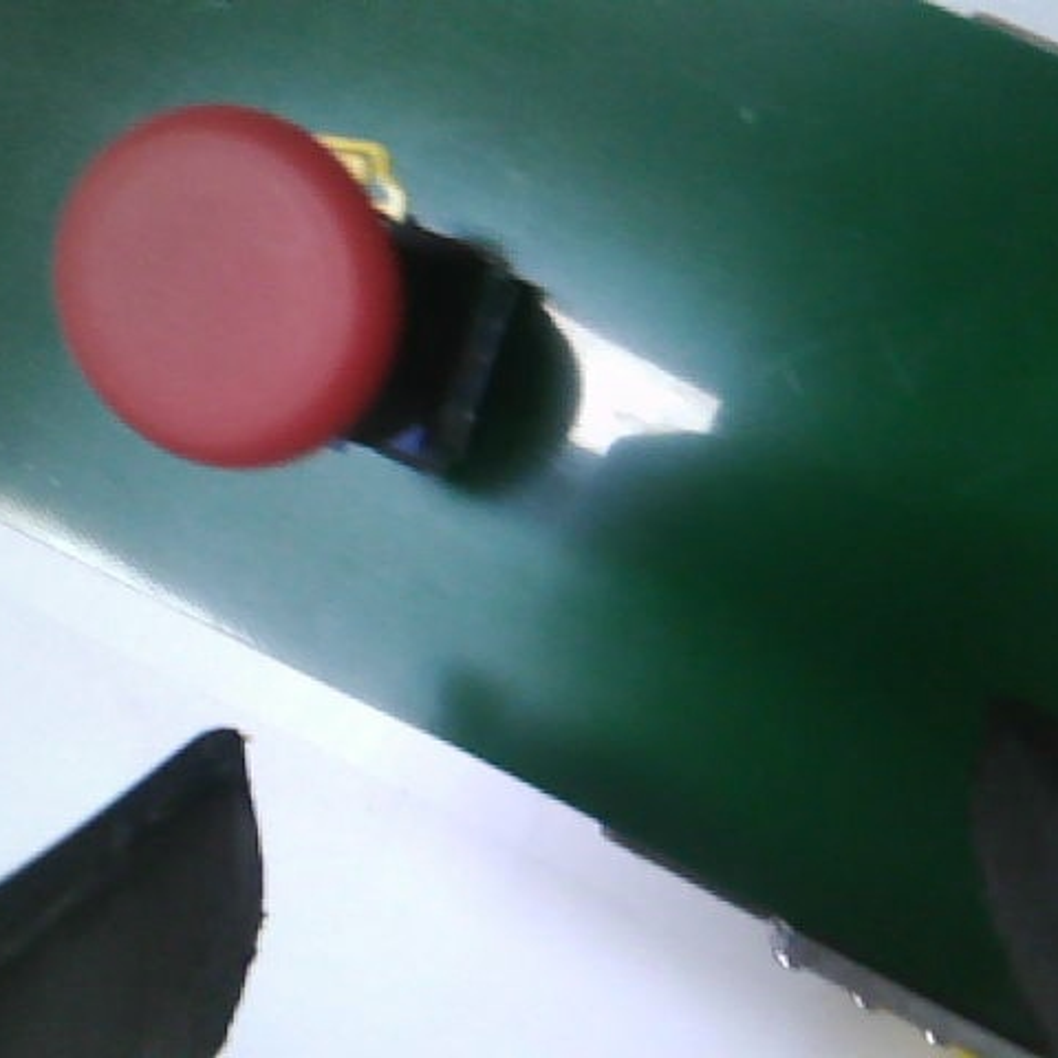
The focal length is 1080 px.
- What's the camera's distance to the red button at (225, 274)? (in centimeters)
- The red button at (225, 274) is at a depth of 11.5 centimeters.
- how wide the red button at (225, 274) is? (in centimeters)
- The width across the red button at (225, 274) works out to 3.6 centimeters.
